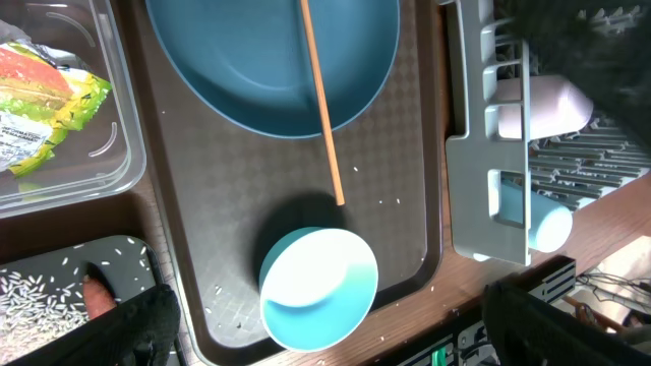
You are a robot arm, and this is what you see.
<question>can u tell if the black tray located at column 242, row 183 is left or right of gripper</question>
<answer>left</answer>
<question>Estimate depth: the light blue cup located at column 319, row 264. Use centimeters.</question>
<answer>34.6</answer>
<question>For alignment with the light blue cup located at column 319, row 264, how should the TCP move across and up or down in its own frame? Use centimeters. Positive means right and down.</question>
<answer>-0.8, 15.7</answer>
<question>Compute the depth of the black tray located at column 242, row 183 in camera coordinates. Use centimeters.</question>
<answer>30.1</answer>
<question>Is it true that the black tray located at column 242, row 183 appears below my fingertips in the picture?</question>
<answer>no</answer>
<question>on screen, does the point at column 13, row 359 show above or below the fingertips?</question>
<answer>below</answer>
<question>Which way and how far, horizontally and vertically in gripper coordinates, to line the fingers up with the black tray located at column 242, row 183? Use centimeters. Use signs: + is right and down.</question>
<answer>-7.7, 6.0</answer>
